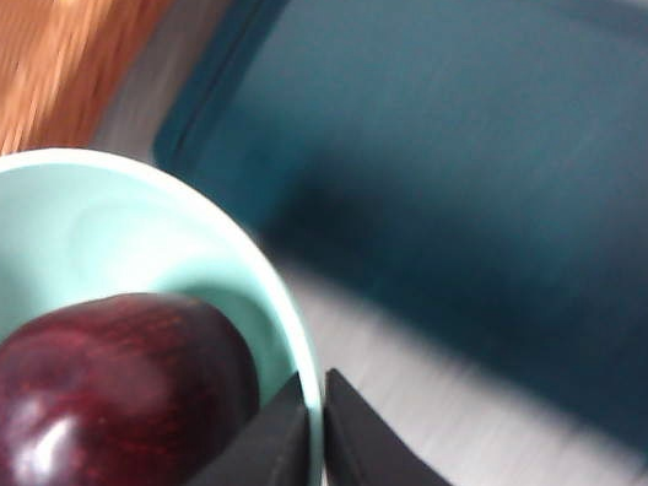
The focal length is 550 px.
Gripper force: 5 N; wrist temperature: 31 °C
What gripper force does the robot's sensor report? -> 5 N
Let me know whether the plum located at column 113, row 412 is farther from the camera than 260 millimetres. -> no
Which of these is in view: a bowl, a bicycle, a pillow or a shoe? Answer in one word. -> Bowl
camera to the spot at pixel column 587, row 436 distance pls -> 198 millimetres
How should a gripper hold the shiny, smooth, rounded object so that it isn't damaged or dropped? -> Gently but securely, around its sides
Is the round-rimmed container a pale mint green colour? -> Yes, pale mint green
